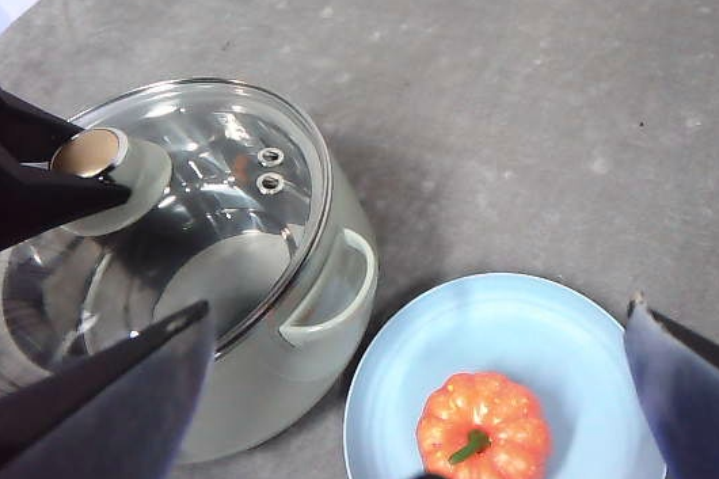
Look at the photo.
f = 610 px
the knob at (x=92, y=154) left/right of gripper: Left.
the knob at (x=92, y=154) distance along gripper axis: 0.210 m.
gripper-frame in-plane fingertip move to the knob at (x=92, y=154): 0.180 m to the left / 0.027 m down.
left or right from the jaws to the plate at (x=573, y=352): Right.
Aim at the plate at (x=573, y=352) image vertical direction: Down.
